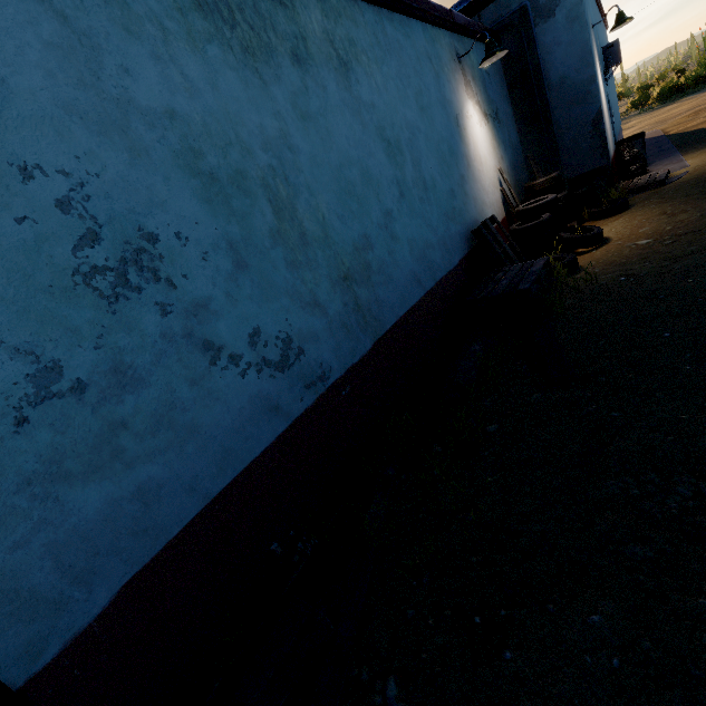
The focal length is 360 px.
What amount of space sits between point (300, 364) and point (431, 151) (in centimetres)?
383

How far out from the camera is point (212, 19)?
247 cm

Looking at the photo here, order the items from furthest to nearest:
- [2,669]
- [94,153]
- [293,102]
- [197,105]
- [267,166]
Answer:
1. [293,102]
2. [267,166]
3. [197,105]
4. [94,153]
5. [2,669]

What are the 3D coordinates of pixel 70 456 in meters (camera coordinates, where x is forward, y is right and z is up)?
(1.64, -1.31, -0.48)

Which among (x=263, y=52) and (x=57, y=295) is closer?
(x=57, y=295)

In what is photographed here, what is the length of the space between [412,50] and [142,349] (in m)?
5.27

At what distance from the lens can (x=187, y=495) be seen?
2011 mm

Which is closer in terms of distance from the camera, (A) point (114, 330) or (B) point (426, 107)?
(A) point (114, 330)

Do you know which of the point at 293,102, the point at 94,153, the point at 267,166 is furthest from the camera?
the point at 293,102

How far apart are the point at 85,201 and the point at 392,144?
11.0 feet

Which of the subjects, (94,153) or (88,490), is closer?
(88,490)

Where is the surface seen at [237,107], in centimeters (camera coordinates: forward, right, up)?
(255, -83, 175)

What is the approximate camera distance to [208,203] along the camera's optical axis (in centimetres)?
230

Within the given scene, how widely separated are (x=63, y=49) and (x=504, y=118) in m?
8.45

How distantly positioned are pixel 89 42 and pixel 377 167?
2575mm

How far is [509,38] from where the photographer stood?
7821 millimetres

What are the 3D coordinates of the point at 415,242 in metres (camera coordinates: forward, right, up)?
(4.26, 0.74, 1.32)

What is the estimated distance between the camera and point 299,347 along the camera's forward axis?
8.99 ft

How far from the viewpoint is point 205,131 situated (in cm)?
234

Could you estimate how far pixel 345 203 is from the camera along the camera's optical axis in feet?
11.0

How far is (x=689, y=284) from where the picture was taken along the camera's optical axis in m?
3.65

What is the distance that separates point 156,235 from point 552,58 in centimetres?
955

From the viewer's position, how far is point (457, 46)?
20.0ft
